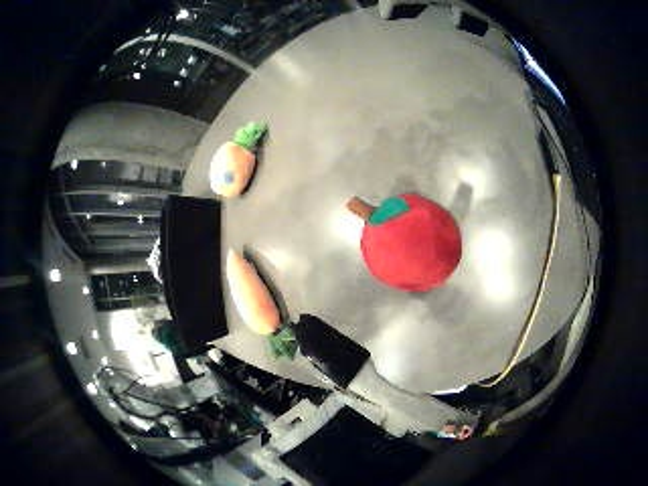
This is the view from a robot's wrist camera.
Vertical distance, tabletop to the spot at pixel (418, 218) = 6.7 cm
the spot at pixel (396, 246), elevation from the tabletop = 6.7 cm
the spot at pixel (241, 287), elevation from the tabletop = 4.9 cm
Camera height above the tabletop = 17.1 cm
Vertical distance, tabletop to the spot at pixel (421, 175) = 0.0 cm
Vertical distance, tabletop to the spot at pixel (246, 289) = 4.5 cm
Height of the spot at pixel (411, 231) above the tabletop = 6.8 cm
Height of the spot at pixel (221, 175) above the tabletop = 6.6 cm
